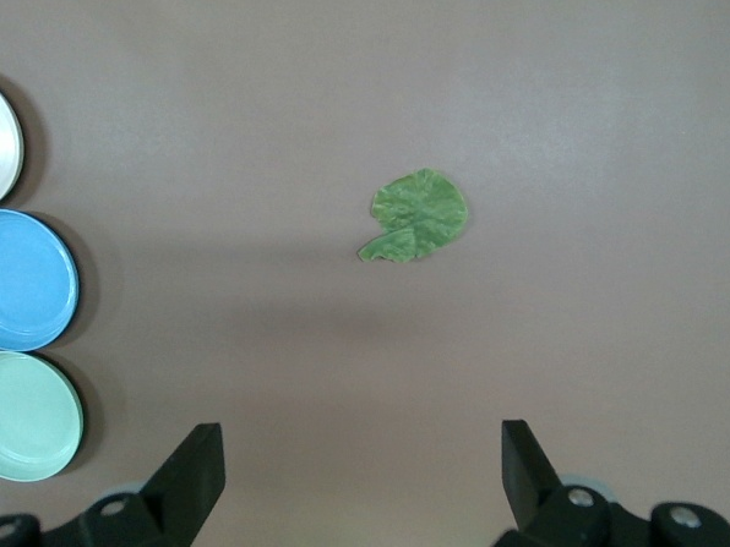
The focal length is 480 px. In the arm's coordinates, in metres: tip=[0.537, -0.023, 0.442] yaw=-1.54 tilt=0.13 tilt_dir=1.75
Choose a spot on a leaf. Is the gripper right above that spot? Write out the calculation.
Leaf: at (420, 209)
Where the gripper would land: (427, 254)
Error right in the image ≈ -0.008 m
Error up in the image ≈ 0.057 m
Image right, in the arm's axes = (cos(yaw), sin(yaw)) = (cos(-1.54), sin(-1.54)) = (0.031, -1.000)
Image up, in the arm's axes = (-sin(yaw), cos(yaw)) = (1.000, 0.031)
Move = error right × image right + error up × image up = -0.008 × (0.031, -1.000) + 0.057 × (1.000, 0.031) = (0.057, 0.010) m
Target = tip + move = (0.537, -0.023) + (0.057, 0.010) = (0.594, -0.013) m
Length of the move = √(0.057² + 0.010²) = 0.058 m
Lined up (within 0.02 m)? 0.058 ≥ 0.02, so no
